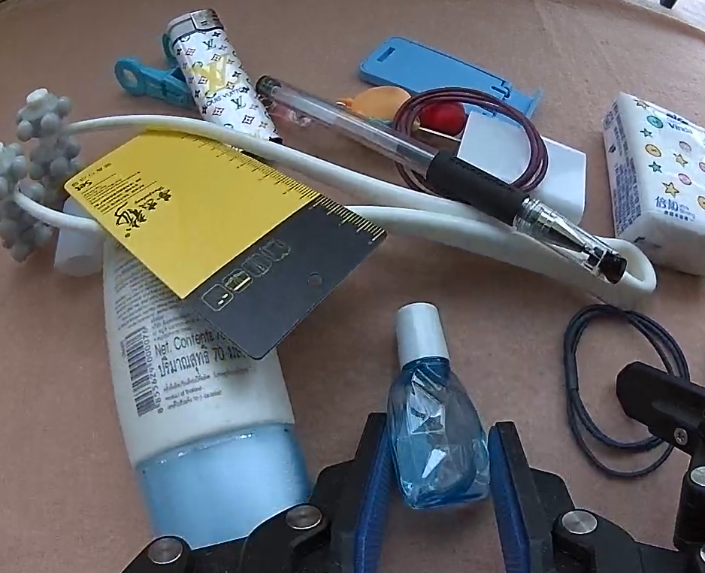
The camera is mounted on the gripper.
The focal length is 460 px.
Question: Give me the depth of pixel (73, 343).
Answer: About 134mm.

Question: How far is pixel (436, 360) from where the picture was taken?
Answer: About 123mm.

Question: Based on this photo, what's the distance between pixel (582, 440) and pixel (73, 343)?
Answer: About 168mm.

